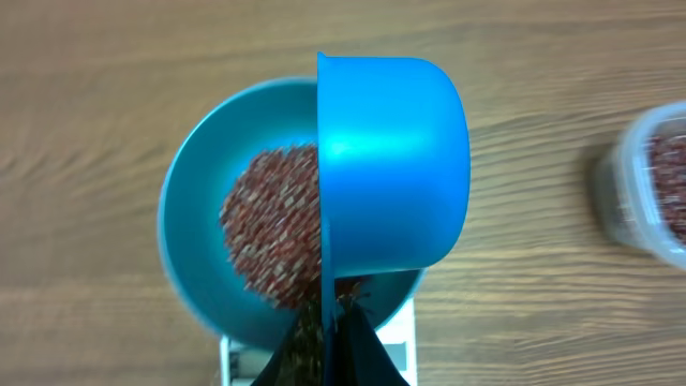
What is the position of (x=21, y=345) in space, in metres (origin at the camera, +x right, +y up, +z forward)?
(-0.275, -0.133, 0.298)

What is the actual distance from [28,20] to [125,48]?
111mm

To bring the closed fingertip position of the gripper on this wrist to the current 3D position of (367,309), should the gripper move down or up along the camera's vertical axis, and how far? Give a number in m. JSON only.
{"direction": "down", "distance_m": 0.039}

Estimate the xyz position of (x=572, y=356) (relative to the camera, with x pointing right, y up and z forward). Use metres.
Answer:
(0.190, -0.135, 0.281)

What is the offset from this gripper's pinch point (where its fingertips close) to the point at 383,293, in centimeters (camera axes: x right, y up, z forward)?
(2.8, -3.0, 12.5)

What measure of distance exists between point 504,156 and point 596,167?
7.3 cm

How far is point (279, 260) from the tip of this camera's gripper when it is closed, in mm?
157

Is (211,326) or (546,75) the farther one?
(546,75)

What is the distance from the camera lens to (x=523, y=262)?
295 mm

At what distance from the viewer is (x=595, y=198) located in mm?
293

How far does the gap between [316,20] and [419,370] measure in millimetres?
333

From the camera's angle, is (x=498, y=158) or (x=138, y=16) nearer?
(x=498, y=158)

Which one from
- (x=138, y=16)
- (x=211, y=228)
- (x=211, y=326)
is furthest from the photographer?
(x=138, y=16)

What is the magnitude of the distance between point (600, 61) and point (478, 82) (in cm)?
11.7

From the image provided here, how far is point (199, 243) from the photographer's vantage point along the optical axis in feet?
0.778

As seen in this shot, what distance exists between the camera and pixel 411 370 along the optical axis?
26.8 centimetres

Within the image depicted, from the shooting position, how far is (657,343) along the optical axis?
0.920 ft

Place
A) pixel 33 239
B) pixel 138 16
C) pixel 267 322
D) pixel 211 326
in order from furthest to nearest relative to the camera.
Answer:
1. pixel 138 16
2. pixel 33 239
3. pixel 267 322
4. pixel 211 326

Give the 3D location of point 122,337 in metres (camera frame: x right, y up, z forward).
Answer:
(-0.187, -0.126, 0.297)

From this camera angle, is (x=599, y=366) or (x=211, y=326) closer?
(x=211, y=326)

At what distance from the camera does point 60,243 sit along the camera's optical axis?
31.3 centimetres

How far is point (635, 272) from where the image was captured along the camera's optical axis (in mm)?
290

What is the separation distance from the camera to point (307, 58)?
33.6cm

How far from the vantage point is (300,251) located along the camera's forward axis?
0.245m

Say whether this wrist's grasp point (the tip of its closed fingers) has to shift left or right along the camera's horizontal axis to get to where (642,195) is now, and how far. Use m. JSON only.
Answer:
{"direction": "right", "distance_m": 0.202}

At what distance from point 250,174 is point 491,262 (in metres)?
0.213

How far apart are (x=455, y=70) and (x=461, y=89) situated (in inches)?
0.79
